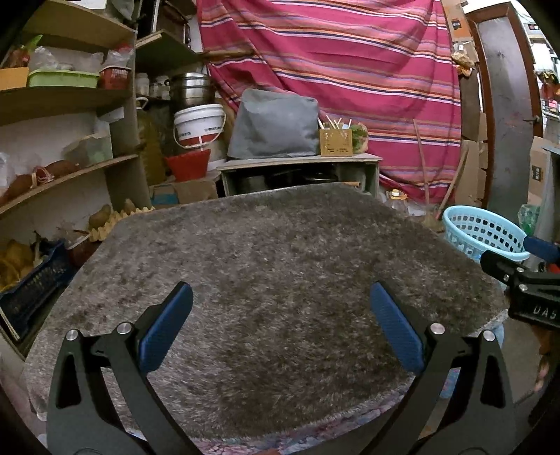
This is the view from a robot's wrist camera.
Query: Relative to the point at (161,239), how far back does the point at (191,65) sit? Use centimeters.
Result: Around 65.2 cm
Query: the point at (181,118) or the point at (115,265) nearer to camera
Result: The point at (115,265)
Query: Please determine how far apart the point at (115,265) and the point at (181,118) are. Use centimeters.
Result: Around 96.1 cm
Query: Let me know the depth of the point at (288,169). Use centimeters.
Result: Around 111.2 cm
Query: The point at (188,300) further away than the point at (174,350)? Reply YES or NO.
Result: NO
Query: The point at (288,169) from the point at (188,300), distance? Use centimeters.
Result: Around 106.4 cm
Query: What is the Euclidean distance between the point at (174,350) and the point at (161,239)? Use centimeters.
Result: Around 29.9 cm
